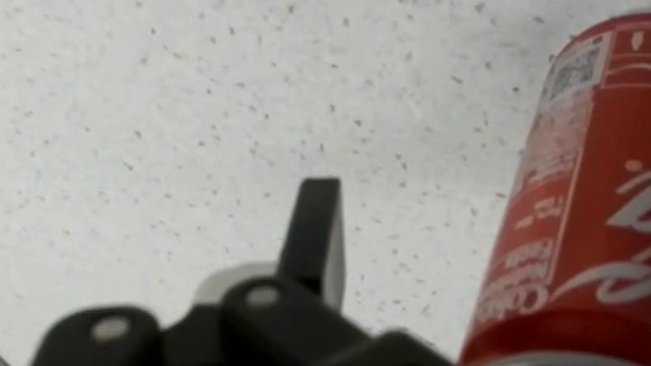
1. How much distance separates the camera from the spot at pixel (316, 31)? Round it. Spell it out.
Ten inches.
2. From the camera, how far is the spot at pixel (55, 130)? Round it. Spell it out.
Thirteen inches.
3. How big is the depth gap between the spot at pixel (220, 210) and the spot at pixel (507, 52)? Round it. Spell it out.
Four inches.
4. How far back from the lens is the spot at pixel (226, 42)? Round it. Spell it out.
Ten inches.
